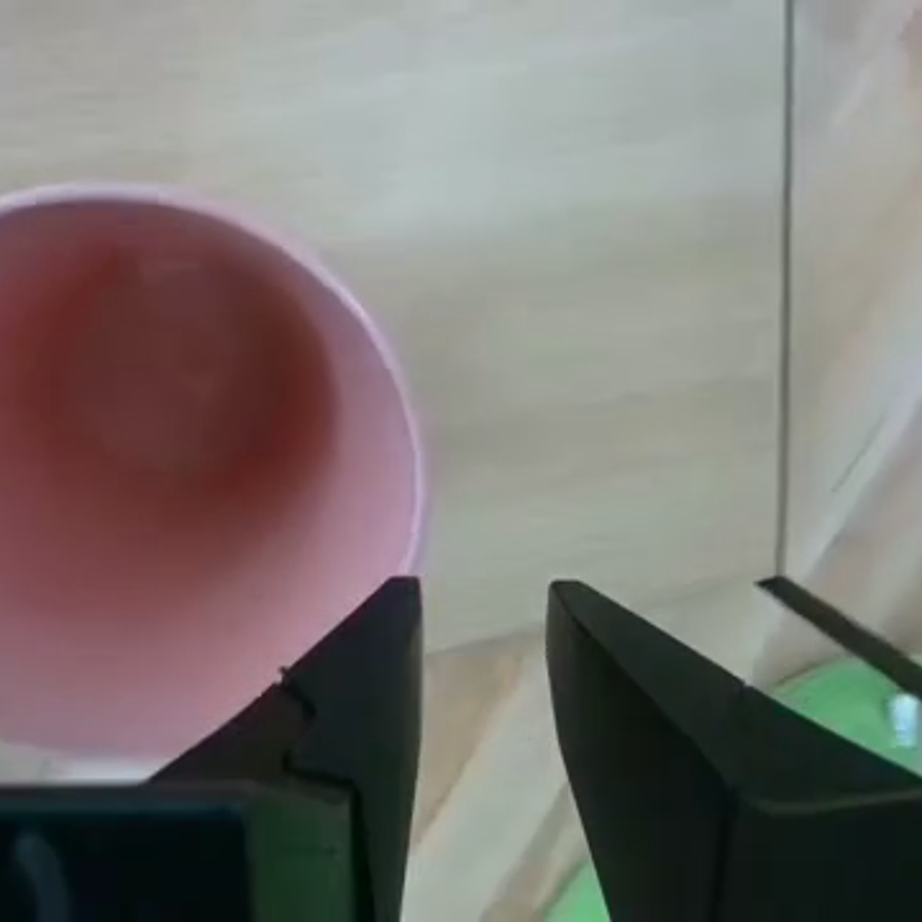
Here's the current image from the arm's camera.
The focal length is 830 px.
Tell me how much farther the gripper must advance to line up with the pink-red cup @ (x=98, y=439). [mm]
102
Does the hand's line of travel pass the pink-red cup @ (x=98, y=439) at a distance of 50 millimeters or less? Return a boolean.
false
